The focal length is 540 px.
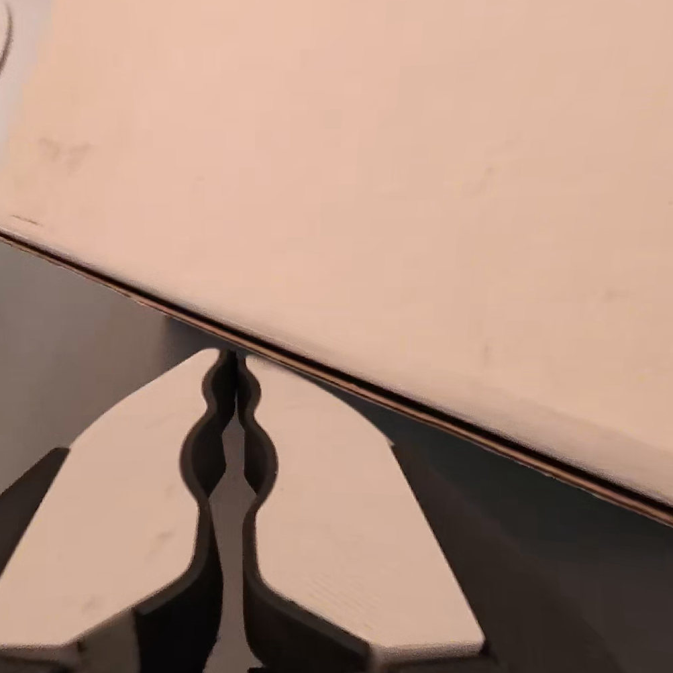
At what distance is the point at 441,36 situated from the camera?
0.381 ft

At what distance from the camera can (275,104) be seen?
12.8cm

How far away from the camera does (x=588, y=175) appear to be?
0.100m

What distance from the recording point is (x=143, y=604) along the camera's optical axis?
0.061 metres

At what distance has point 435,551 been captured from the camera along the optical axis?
0.251ft

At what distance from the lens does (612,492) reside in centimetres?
9.3

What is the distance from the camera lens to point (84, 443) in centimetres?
8.8

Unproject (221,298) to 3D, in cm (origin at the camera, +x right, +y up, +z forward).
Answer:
(-2.8, 0.8, 12.2)

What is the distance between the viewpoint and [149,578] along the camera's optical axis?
6.5 centimetres

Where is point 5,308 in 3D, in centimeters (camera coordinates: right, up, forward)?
(-21.1, 1.8, 31.2)

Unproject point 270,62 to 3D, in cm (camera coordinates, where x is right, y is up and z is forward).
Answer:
(-1.8, 6.2, 13.1)

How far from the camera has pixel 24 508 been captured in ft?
0.239
